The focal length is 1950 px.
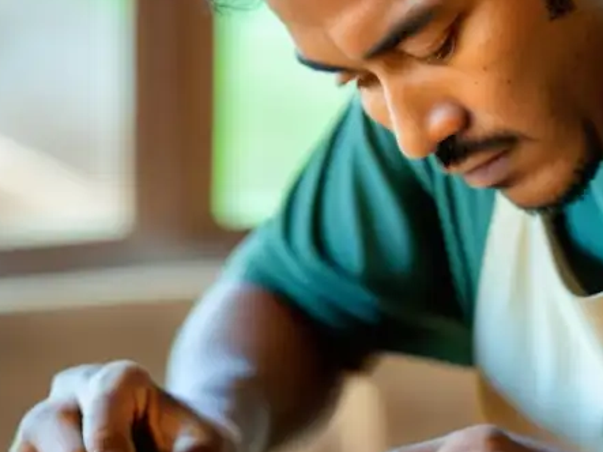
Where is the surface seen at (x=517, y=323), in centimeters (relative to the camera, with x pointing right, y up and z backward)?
(22, -10, -196)

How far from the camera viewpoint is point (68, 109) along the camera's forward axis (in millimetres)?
3642

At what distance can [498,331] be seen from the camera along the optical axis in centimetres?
200

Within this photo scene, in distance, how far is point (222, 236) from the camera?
146 inches

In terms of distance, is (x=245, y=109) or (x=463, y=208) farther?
(x=245, y=109)

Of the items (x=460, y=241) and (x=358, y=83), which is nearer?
(x=358, y=83)

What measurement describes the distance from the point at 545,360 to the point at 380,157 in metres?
0.31

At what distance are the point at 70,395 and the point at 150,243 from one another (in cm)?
194

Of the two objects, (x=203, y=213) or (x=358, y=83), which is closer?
(x=358, y=83)

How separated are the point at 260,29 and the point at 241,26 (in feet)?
0.20

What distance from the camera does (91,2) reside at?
363cm

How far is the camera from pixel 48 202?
11.9ft

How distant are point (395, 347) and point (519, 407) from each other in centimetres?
24

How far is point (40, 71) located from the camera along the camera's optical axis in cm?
360

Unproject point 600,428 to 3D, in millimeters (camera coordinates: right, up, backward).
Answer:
(290, -196, -1876)

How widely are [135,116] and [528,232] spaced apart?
1.80m

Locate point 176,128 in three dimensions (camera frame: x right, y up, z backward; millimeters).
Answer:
(-233, 181, -3665)

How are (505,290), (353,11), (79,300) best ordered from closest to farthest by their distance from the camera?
(353,11) → (505,290) → (79,300)

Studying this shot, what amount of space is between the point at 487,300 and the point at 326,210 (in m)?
0.23

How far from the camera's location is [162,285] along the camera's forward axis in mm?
3553

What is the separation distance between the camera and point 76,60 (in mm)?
3635

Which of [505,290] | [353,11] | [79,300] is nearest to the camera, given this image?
[353,11]

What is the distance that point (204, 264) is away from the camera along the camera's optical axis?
12.0 feet
